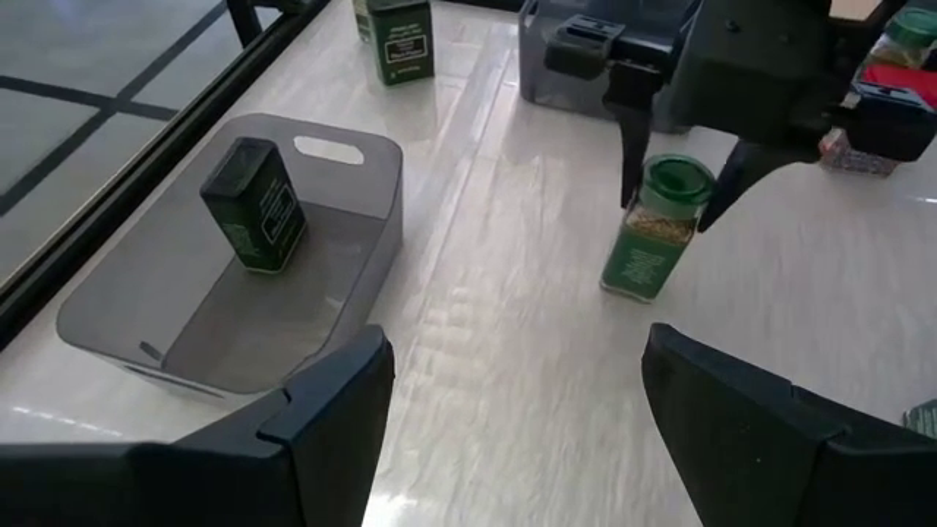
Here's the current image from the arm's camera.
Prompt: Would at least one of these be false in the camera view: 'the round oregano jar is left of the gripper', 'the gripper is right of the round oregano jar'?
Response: yes

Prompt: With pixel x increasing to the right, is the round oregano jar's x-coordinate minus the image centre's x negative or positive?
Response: positive

